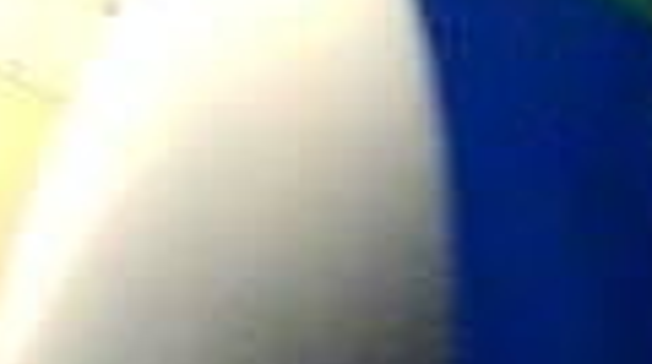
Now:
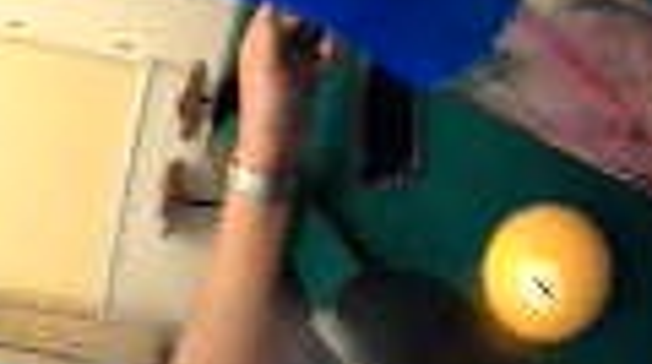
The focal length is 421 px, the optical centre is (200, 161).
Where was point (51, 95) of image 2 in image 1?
[41, 140]
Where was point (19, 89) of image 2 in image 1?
[10, 128]
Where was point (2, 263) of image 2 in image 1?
out of view
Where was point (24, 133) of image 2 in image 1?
[7, 171]
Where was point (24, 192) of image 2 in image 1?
out of view
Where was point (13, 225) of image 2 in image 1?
out of view
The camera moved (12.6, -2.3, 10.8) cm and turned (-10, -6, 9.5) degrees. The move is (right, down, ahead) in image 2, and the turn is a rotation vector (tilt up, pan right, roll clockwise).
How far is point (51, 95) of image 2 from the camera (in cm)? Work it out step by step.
In image 1: (41, 140)
Lens distortion: too large to triangulate
Estimated depth ≈ 239.8 cm
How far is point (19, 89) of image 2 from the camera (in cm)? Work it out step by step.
In image 1: (10, 128)
Lens distortion: too large to triangulate
Estimated depth ≈ 236.4 cm
